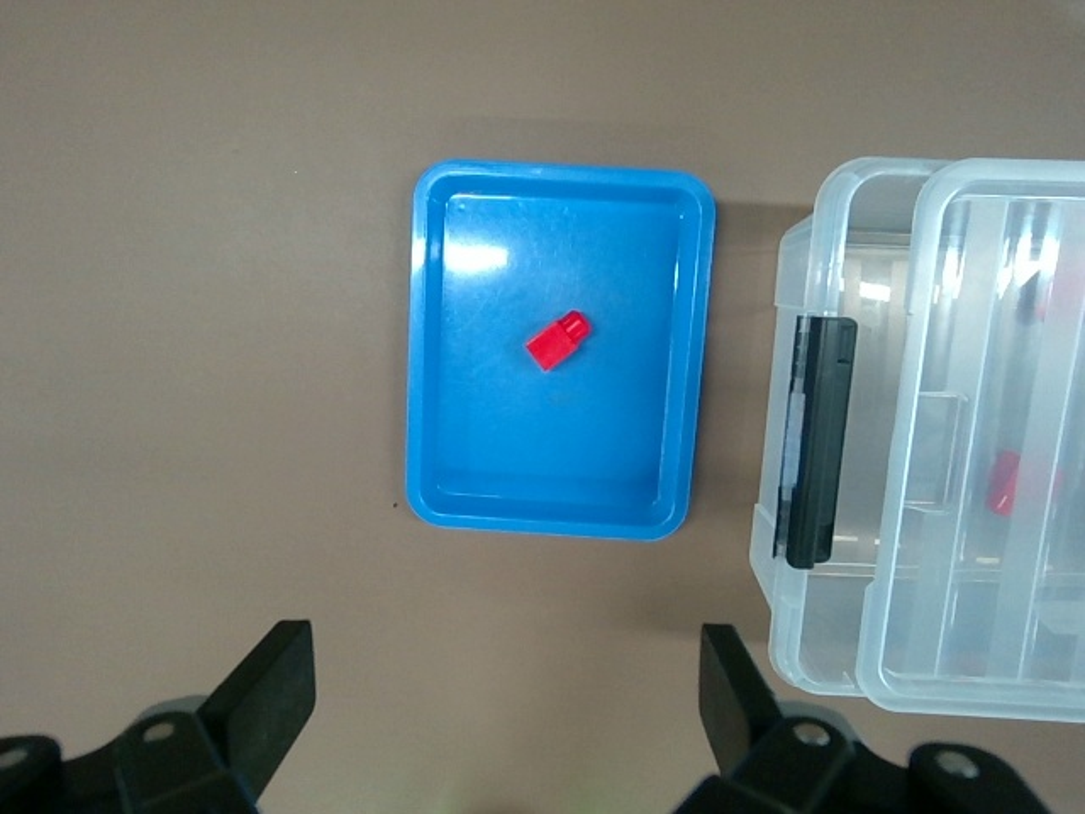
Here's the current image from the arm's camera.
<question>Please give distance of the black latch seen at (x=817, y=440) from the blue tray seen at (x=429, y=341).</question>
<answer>349 mm</answer>
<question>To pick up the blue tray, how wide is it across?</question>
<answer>270 mm</answer>
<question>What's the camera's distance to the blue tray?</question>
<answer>615 mm</answer>
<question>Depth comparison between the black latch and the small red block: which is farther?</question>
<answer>The small red block</answer>
